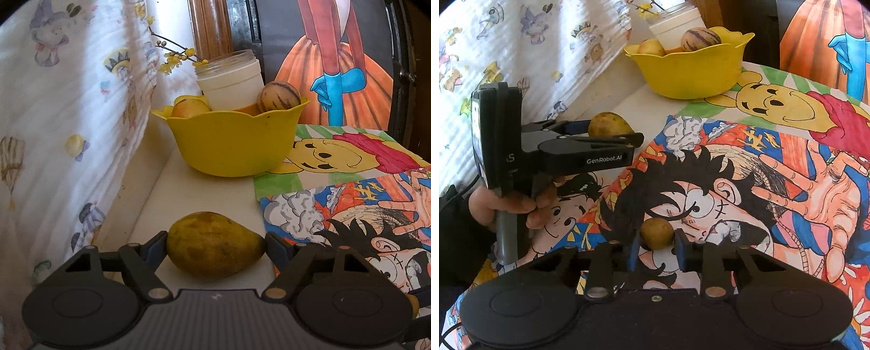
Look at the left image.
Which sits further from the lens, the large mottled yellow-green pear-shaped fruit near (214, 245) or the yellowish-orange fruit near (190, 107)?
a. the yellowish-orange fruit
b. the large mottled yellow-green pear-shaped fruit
a.
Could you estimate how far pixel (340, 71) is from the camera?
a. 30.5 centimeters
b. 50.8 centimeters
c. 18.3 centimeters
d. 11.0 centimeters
b.
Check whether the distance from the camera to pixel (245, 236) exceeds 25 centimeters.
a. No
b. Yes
a.
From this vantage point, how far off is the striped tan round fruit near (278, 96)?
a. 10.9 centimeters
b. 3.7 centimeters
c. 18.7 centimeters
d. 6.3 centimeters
c.
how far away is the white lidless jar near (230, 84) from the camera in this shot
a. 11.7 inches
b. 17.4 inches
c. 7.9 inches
c.
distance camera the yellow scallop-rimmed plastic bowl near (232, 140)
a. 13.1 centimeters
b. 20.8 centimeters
b.
